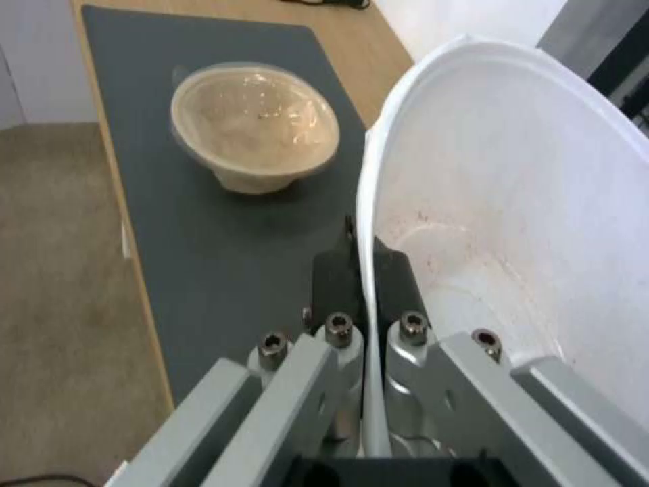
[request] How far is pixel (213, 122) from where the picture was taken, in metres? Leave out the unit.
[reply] 0.423
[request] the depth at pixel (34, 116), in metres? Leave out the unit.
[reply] 1.175
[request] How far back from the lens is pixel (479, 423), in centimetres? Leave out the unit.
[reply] 6.9
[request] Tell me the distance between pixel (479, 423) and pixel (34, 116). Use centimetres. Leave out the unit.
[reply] 159.0
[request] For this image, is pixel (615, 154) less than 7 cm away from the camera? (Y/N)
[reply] N
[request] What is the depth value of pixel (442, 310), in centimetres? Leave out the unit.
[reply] 18.4
